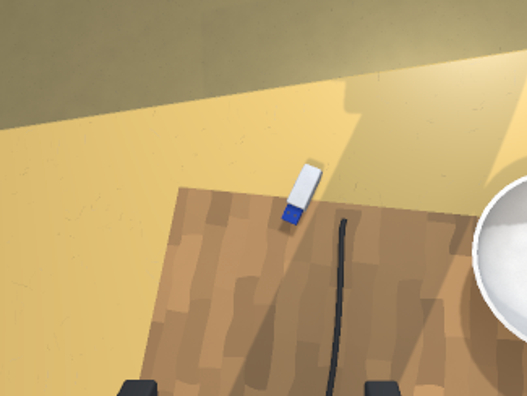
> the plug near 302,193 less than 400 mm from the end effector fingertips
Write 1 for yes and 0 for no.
1
